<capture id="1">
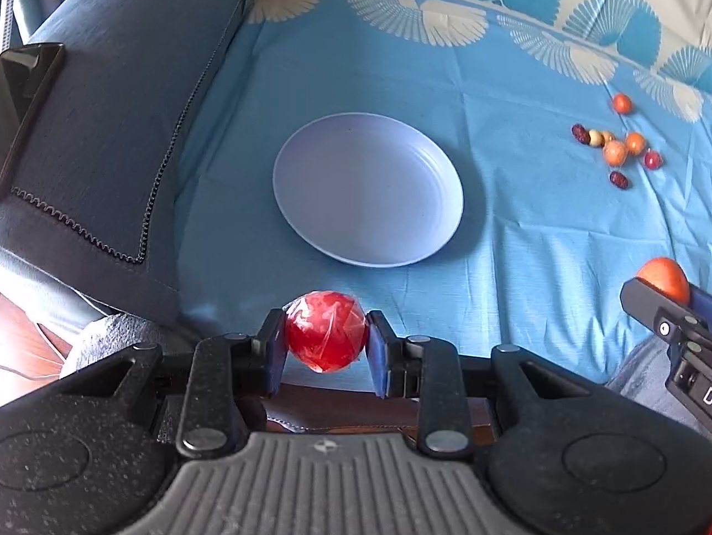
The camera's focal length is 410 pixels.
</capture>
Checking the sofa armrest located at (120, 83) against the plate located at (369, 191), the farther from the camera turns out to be the plate.
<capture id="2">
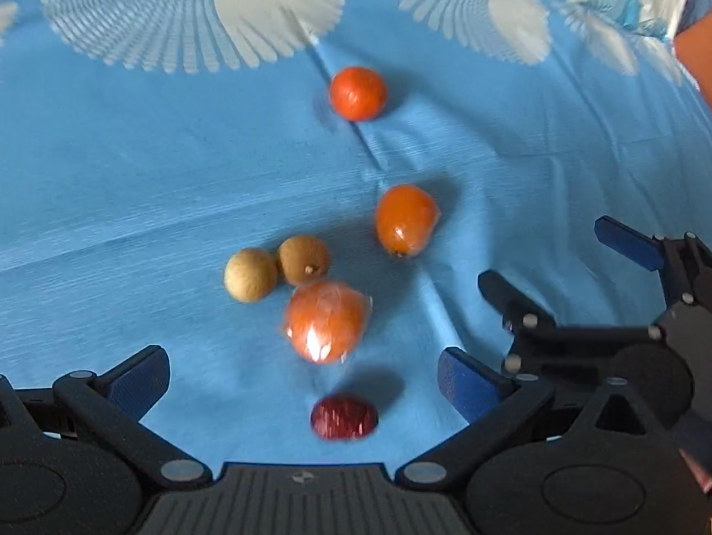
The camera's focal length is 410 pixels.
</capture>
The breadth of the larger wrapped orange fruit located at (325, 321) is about 3.5 centimetres.
